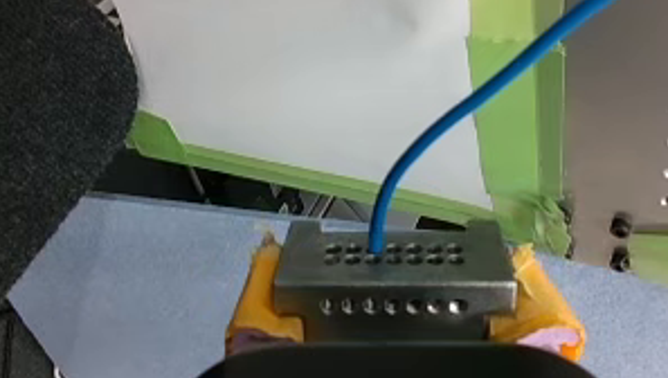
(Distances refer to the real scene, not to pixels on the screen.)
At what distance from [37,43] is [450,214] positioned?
0.275m

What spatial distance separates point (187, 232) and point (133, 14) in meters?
0.158

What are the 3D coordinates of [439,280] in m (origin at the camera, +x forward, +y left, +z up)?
(0.115, -0.018, -0.016)

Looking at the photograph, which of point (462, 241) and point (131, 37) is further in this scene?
point (131, 37)

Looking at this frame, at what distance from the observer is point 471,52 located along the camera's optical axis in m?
0.307

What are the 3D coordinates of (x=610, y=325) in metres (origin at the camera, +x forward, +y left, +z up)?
(0.422, -0.175, -0.086)

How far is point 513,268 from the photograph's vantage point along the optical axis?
0.386ft

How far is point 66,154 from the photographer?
1.433 ft

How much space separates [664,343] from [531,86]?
0.215 meters

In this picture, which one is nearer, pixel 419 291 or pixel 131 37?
pixel 419 291

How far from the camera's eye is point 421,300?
11.6 centimetres

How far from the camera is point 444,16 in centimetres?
29.9

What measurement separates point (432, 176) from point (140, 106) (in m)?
0.227

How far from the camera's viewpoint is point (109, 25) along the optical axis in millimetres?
457

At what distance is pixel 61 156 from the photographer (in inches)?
17.11

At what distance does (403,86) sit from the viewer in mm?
347

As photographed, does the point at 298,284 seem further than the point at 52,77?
No

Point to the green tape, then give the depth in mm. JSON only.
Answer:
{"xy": [504, 23], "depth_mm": 287}
